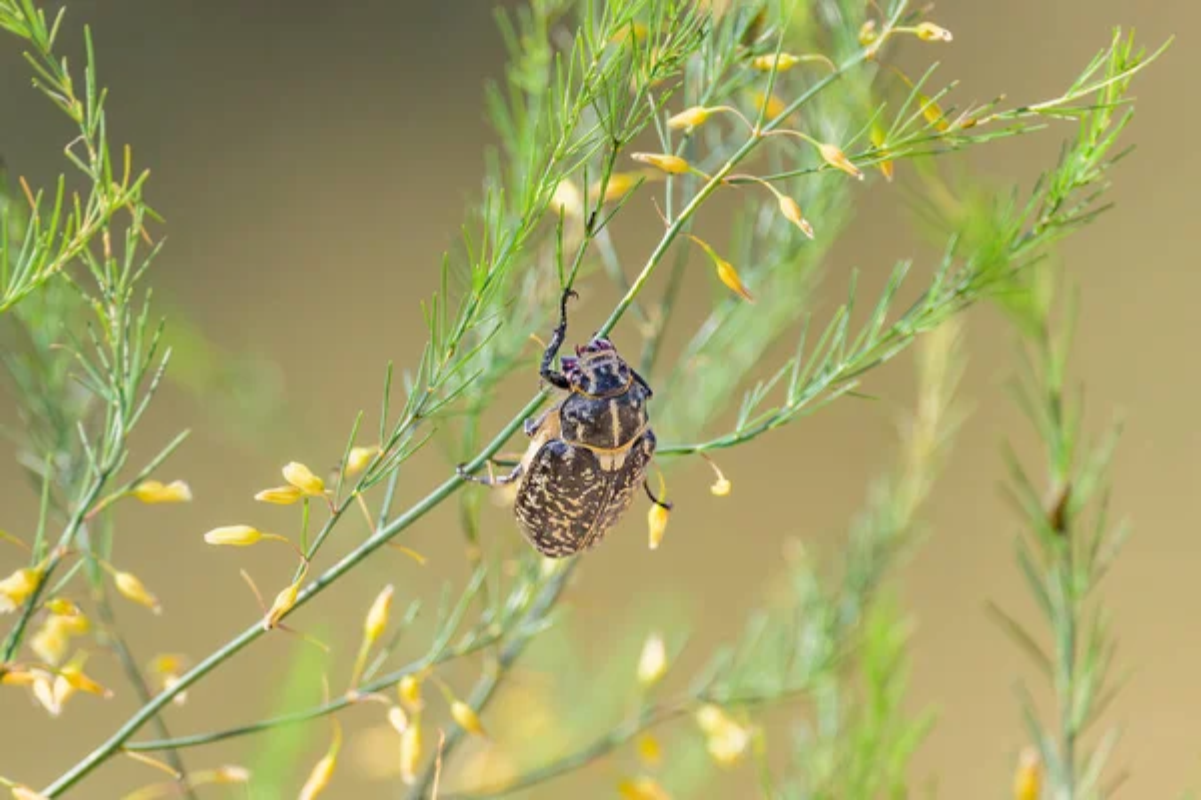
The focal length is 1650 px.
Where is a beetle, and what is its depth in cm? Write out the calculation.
Position in the image: (581, 449)
Endpoints: (557, 557), (607, 339)
Size in the image = sqrt((607 - 557)**2 + (557 - 339)**2) = 224 px
True size ~ 3.1 cm
Distance = focal length * true size / size in the image = 1650 * 3.1 / 224 = 22.8 cm
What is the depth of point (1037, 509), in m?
0.196
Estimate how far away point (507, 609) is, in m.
0.202
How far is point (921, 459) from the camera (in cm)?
23.8
